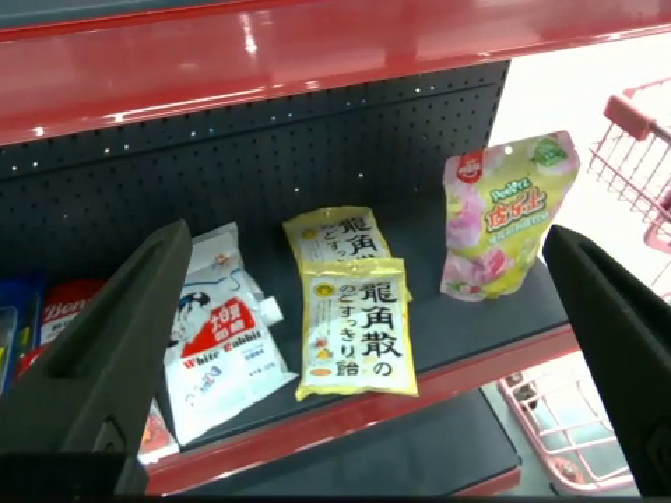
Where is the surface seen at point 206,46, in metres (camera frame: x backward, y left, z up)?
(-0.190, 0.053, 0.084)

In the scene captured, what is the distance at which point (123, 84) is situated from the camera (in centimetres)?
18.5

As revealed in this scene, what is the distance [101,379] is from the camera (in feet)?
0.260

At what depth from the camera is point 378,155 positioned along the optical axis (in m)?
0.663

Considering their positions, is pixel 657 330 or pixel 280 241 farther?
pixel 280 241

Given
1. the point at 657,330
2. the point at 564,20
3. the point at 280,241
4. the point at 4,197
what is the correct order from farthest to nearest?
1. the point at 280,241
2. the point at 4,197
3. the point at 564,20
4. the point at 657,330

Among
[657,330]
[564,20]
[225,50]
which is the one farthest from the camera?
[564,20]

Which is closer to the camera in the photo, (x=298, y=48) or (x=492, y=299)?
(x=298, y=48)

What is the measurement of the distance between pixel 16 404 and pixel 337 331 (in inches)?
18.54

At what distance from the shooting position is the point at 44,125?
182 mm

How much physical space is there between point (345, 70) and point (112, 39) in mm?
96

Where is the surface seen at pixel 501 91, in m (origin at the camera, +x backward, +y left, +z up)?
(-0.665, -0.240, 0.232)

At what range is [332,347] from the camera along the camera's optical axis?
0.521 metres

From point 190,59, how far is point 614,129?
590 millimetres

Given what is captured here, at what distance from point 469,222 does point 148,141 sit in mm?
383

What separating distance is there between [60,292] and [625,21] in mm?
656

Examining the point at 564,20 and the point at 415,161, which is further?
the point at 415,161

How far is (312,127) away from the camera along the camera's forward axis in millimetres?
599

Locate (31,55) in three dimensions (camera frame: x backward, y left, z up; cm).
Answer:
(-17.5, 11.6, 7.5)

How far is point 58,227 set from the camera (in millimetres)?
571

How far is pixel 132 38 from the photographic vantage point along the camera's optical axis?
0.597 feet

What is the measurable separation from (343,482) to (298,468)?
8.4 cm

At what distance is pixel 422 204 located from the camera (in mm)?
719
